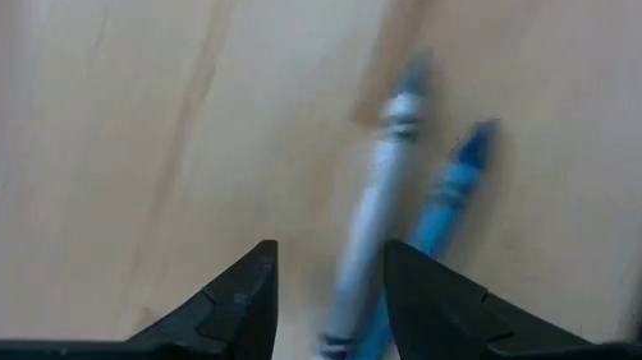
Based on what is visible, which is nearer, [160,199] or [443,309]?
[443,309]

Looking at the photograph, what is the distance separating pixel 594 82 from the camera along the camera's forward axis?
11.9cm

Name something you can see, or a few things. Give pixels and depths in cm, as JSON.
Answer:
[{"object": "grey crayon", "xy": [370, 231], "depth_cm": 11.4}, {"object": "blue crayon", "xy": [439, 218], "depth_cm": 11.3}]

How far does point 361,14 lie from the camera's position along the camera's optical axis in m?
0.116

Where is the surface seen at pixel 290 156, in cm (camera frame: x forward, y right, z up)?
(11.7, -0.9, 0.7)

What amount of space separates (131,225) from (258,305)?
0.064 m

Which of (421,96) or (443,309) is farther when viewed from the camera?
(421,96)

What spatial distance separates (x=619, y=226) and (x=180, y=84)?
13.1cm

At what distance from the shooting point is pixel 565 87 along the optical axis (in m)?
0.119

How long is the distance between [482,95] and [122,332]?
125 mm

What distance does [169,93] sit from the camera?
115 millimetres

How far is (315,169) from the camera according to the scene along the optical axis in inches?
4.64

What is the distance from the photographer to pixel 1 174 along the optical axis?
0.115m

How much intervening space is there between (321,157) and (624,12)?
0.301 feet

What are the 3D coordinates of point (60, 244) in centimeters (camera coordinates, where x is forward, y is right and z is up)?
(11.7, -7.7, -1.9)

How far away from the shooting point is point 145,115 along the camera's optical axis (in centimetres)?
11.5

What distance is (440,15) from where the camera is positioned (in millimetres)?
117
